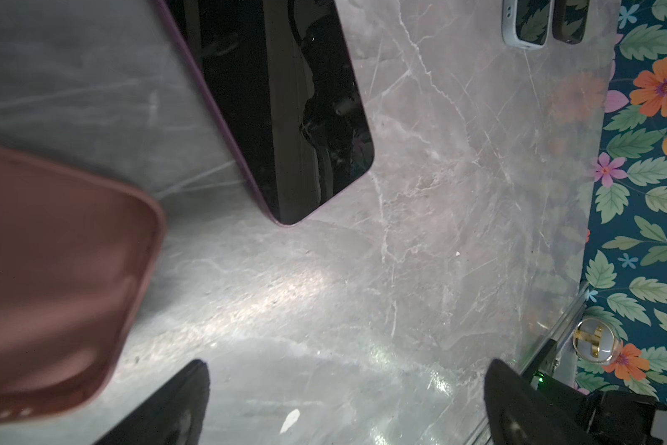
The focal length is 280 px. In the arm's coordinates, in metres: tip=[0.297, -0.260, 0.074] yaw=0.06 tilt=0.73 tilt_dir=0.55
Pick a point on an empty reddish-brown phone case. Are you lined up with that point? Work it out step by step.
Empty reddish-brown phone case: at (50, 274)
Going straight down, the gripper lands at: (268, 306)
Gap right in the image: about -0.074 m
Gap up in the image: about 0.034 m
Image right, in the arm's axes = (cos(yaw), sin(yaw)) = (cos(0.06), sin(0.06)) = (0.998, 0.060)
Image up, in the arm's axes = (-sin(yaw), cos(yaw)) = (-0.060, 0.998)
Move = gap right * image right + gap up * image up = -0.074 * (0.998, 0.060) + 0.034 * (-0.060, 0.998) = (-0.076, 0.029) m
Target = tip + move = (0.297, -0.260) + (-0.076, 0.029) = (0.221, -0.231) m
Distance to move = sqrt((-0.076)^2 + 0.029^2) = 0.081 m
Lined up (within 0.02 m)? 0.081 >= 0.02, so no
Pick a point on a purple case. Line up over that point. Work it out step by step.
Purple case: at (284, 91)
Going straight down, the gripper lands at: (268, 306)
Gap right in the image: about 0.008 m
Gap up in the image: about 0.098 m
Image right, in the arm's axes = (cos(yaw), sin(yaw)) = (cos(0.06), sin(0.06)) = (0.998, 0.060)
Image up, in the arm's axes = (-sin(yaw), cos(yaw)) = (-0.060, 0.998)
Move = gap right * image right + gap up * image up = 0.008 * (0.998, 0.060) + 0.098 * (-0.060, 0.998) = (0.002, 0.098) m
Target = tip + move = (0.297, -0.260) + (0.002, 0.098) = (0.299, -0.162) m
Distance to move = sqrt(0.002^2 + 0.098^2) = 0.098 m
Already lined up (within 0.02 m)? 0.098 >= 0.02, so no
